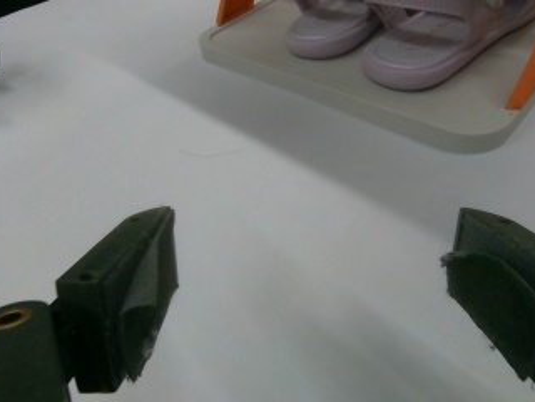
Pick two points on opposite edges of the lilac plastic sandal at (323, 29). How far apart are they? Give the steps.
Actual span ≈ 5.9 cm
Edges: (290, 29), (375, 29)
Apparent span = 375 − 290 = 85 px
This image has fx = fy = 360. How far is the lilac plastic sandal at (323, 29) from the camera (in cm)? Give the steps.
Depth = focal length × actual span / apparent span = 360 × 5.9 / 85 = 25.0 cm
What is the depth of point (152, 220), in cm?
8.8
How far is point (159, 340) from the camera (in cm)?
14.3
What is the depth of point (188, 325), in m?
0.146
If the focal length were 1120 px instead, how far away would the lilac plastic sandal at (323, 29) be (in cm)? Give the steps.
Depth = focal length × actual span / apparent span = 1120 × 5.9 / 85 = 77.7 cm
